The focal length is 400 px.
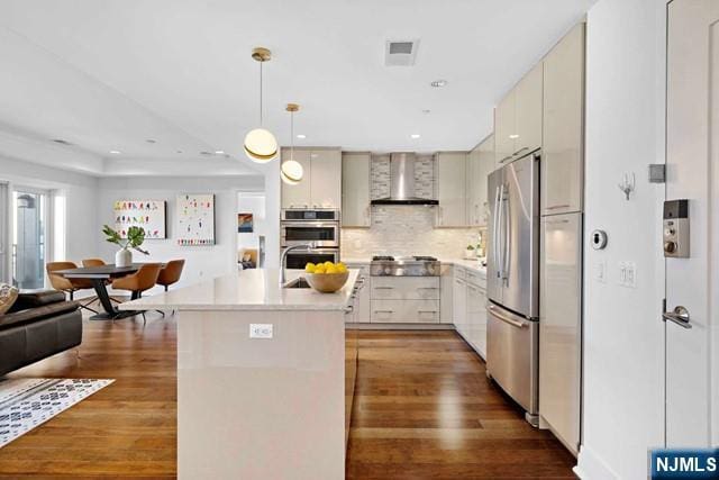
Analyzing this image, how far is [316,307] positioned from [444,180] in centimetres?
417

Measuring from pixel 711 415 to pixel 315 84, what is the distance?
3.04 m

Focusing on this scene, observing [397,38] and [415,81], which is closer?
[397,38]

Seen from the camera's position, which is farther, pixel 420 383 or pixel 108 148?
pixel 108 148

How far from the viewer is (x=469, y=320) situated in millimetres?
4445

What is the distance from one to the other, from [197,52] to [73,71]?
1.67m

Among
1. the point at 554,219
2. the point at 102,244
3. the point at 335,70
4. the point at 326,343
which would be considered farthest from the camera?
the point at 102,244

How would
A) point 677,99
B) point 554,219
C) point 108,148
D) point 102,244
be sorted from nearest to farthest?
point 677,99 < point 554,219 < point 108,148 < point 102,244

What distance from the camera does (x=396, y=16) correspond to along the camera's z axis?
2.28 m

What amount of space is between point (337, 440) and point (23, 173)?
23.9ft

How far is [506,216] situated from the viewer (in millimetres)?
2984

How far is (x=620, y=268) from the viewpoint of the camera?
6.07ft

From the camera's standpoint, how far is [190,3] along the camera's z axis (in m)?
2.16

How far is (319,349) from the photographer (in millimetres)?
1931

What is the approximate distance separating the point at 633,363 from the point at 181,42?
9.94ft

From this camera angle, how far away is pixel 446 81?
317cm

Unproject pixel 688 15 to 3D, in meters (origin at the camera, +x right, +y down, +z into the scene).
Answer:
(1.19, -0.81, 1.46)

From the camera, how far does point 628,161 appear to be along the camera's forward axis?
5.92ft

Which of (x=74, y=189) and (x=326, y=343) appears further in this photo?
(x=74, y=189)

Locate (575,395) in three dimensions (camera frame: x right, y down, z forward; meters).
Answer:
(1.18, 0.85, 2.21)

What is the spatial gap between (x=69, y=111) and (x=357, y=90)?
3.61 metres

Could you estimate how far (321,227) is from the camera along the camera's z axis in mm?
5375

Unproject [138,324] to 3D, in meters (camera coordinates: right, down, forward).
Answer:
(-3.04, 1.16, 5.57)
